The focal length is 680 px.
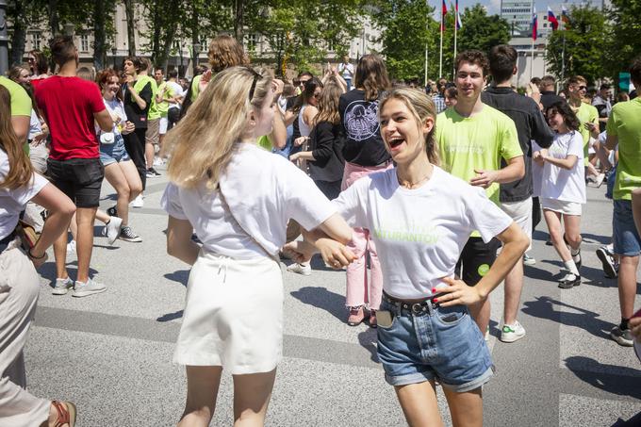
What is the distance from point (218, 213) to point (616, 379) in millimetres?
3140

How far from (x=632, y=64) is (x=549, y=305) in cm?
228

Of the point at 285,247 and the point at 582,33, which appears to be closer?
the point at 285,247

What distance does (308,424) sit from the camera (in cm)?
371

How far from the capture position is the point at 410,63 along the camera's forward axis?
6116 cm

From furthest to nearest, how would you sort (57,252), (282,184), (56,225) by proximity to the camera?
(57,252)
(56,225)
(282,184)

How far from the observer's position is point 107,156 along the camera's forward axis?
8.03 m

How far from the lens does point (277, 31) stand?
147 feet

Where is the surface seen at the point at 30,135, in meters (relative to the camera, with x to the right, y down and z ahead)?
(-3.02, -0.82, 7.09)

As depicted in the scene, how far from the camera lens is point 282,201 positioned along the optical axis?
8.22 ft

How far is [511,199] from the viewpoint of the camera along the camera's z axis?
5000 mm

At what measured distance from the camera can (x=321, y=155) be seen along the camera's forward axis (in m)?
6.57

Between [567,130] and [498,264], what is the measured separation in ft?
15.5

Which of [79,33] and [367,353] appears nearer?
[367,353]

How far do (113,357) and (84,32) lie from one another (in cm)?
4971

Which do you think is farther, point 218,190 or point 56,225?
point 56,225

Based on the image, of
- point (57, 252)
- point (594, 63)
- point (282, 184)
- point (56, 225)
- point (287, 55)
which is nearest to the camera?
point (282, 184)

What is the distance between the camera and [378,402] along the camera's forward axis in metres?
3.99

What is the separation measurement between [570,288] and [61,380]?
4732 mm

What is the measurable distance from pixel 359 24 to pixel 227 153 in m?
50.0

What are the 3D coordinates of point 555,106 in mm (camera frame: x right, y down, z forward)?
(2459, -1124, 7105)

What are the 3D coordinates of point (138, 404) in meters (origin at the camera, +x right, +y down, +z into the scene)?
(-1.05, 1.10, 3.91)

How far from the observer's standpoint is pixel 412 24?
61812 mm
